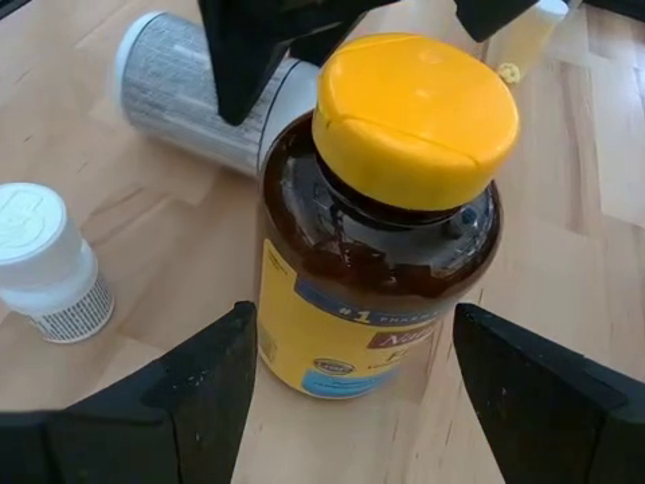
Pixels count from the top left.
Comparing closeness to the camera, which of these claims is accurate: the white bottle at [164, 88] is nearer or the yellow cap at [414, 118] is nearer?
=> The yellow cap is nearer
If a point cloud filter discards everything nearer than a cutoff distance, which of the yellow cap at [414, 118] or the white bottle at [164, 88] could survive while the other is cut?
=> The white bottle
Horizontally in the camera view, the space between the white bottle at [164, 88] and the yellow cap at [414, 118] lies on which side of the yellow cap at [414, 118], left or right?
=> Left
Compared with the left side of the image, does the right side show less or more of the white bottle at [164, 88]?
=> Less
